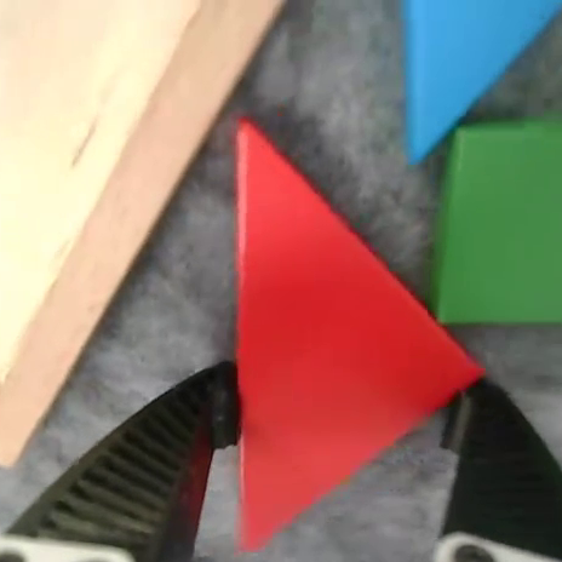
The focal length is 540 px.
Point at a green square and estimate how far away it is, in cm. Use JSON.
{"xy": [545, 218], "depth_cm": 9.2}
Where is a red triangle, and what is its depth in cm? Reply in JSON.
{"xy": [333, 340], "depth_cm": 10.4}
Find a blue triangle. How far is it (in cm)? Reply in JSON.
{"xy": [466, 62], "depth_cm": 8.1}
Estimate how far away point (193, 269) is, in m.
0.106
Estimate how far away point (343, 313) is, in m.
0.102
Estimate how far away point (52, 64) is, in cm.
8.8
